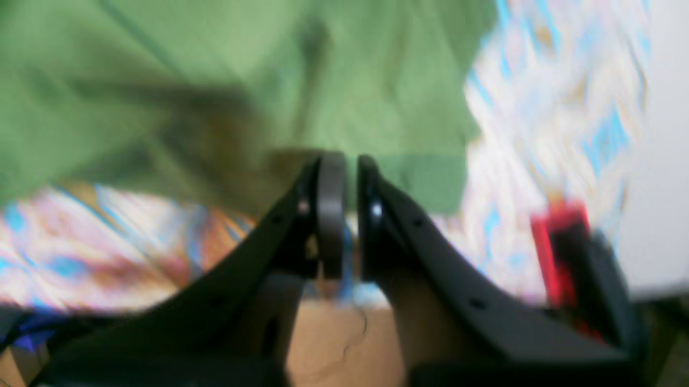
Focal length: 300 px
**whats closer to the camera point (625,178) or point (95,237)
Reply in plain English.**
Point (95,237) is in front.

**What distance is the spot seen at (560,237) from the camera at? [m] Reply in plain English.**
Depth: 0.167 meters.

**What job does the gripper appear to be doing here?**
It seems to be handling a piece of green cloth, perhaps to fold or move it.

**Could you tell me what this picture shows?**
A blurry close-up shows dark gripper fingers over a green cloth lying on a colourful patterned surface, with a red and black object off to the right.

**depth from camera for point (626,16)
[m] Reply in plain English.**
Roughly 0.148 meters.

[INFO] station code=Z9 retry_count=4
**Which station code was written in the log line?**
The station code in the log line is Z9.

